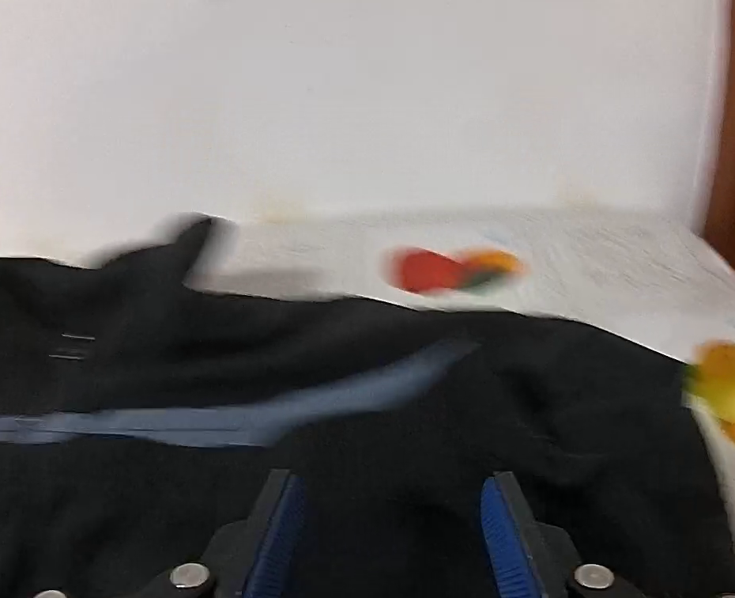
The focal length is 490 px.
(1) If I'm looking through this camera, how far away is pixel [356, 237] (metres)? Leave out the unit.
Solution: 0.33
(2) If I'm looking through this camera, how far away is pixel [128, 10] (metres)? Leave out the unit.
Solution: 0.25
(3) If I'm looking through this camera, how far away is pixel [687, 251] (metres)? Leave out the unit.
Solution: 0.29
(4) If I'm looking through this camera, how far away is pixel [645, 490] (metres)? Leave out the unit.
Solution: 0.14
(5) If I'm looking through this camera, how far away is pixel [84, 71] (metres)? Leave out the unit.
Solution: 0.27
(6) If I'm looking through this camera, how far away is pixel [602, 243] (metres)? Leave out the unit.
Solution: 0.30
